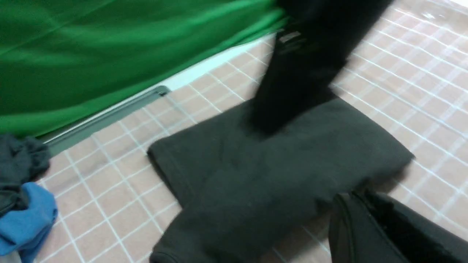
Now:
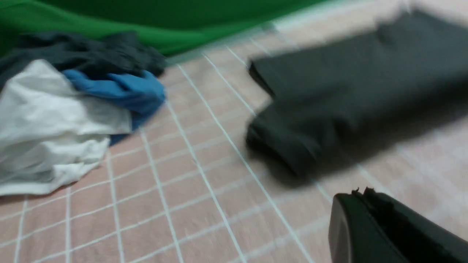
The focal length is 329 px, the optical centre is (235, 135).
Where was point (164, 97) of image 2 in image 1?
[55, 210]
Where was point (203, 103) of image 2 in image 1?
[103, 217]
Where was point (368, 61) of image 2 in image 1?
[260, 153]
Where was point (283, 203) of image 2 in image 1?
out of view
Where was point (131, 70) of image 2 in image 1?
[12, 205]
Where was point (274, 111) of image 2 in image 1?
[179, 244]
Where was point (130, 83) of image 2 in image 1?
[14, 234]
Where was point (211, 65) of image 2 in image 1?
[104, 154]
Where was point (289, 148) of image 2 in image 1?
out of view
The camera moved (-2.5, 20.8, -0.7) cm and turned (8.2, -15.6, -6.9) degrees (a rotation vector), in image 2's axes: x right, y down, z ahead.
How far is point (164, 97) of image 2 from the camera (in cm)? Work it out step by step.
Match in image 1: (55, 210)
Lens distortion: small
With the camera's turn undone = (55, 210) rotated by (-8.2, 15.6, 6.9) degrees = (145, 235)
Parallax in y = 235 - 97 = 138 px
Pixels from centre = 235 - 135 = 100 px
Depth = (focal length * move down - pixels from centre * move ahead) / parallax = (329 * 20.8 - 100 * (-0.7)) / 138 = (6843.2 - (-70)) / 138 = 6913.2 / 138 = 50.1 cm
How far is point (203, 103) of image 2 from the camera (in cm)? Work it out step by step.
Match in image 1: (103, 217)
Lens distortion: small
With the camera's turn undone = (103, 217) rotated by (-8.2, 15.6, 6.9) degrees = (184, 250)
Parallax in y = 250 - 103 = 147 px
Pixels from centre = 250 - 135 = 115 px
Depth = (focal length * move down - pixels from centre * move ahead) / parallax = (329 * 20.8 - 115 * (-0.7)) / 147 = (6843.2 - (-80.5)) / 147 = 6923.7 / 147 = 47.1 cm
